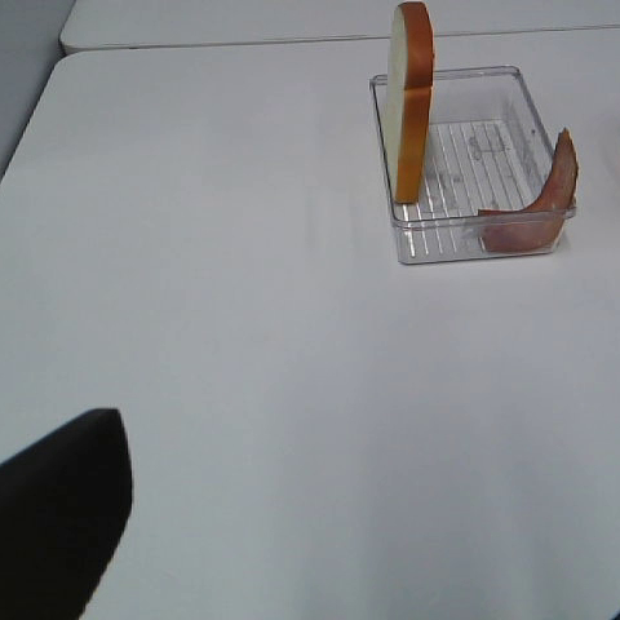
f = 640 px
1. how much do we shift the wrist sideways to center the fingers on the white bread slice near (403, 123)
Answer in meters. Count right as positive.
+0.019
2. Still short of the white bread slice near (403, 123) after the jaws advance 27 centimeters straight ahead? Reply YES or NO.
YES
